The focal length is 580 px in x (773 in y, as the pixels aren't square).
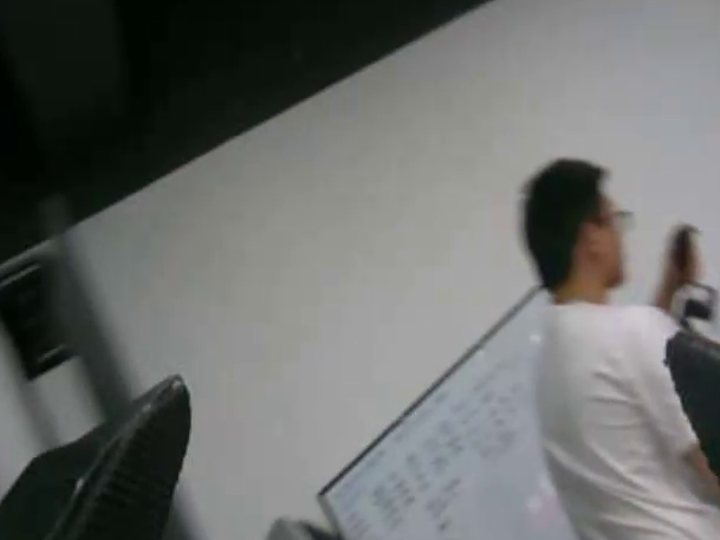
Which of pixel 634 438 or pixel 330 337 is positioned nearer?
pixel 634 438

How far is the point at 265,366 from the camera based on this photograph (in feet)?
8.511

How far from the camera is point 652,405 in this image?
39.00 inches

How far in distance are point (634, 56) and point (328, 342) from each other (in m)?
2.083

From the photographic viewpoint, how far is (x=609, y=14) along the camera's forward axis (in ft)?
10.717

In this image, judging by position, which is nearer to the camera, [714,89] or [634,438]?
[634,438]

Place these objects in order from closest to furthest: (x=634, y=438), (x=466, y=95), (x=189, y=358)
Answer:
(x=634, y=438) → (x=189, y=358) → (x=466, y=95)

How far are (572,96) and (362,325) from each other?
1.510m

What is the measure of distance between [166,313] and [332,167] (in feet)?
3.238

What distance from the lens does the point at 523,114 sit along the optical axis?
308.8cm

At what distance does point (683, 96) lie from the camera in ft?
10.173

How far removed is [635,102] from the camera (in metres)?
3.093

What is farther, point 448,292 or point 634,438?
point 448,292

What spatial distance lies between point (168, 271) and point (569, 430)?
208.2cm

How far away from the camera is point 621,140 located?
3035 mm

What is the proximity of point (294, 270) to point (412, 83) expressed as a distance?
3.118 feet

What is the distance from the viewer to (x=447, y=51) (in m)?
3.102

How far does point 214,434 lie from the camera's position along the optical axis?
242.4 centimetres

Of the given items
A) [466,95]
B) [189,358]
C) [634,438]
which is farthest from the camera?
[466,95]

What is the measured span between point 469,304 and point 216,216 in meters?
1.242

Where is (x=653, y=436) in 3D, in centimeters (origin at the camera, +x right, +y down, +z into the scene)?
(52.0, 22.1, 98.5)

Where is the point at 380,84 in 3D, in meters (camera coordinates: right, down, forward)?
(0.109, -0.712, 3.008)

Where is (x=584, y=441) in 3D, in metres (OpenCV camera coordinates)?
(0.410, 0.234, 1.018)
